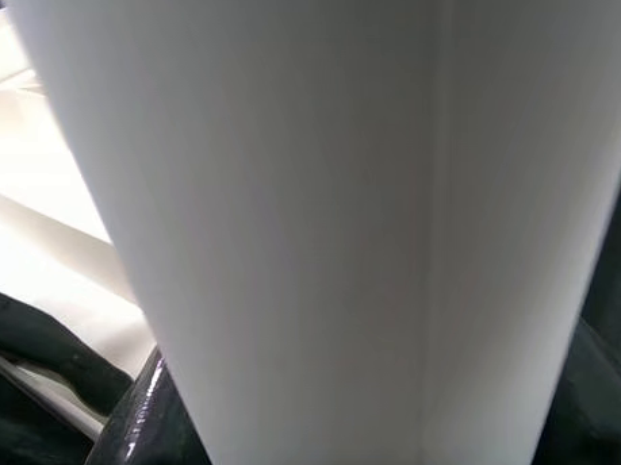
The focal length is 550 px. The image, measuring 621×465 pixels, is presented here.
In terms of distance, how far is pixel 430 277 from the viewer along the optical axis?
4.9cm

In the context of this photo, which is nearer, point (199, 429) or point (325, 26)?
point (325, 26)

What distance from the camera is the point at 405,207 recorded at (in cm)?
4.5

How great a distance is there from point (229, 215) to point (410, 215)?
1.5 centimetres

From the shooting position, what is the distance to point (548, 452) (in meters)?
0.060

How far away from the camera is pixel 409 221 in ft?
0.151

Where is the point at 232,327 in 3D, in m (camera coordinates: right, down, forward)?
(-0.008, 0.009, 0.054)

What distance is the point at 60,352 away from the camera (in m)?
0.202

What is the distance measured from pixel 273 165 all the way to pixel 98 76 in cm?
1.6

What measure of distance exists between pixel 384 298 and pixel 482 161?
0.049 feet

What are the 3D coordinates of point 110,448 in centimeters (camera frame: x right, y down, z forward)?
(-2.2, 2.4, 6.0)

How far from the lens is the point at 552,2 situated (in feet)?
0.129

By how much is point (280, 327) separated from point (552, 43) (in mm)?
33

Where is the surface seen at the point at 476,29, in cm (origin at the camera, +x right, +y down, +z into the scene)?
(1.2, -1.4, 3.9)

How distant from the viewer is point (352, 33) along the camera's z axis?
1.49 inches

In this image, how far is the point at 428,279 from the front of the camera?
0.162 feet

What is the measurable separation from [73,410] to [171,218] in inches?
7.19

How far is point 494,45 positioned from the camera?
4.0cm

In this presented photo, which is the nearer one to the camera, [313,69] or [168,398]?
[313,69]

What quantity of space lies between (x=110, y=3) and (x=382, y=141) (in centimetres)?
2.2
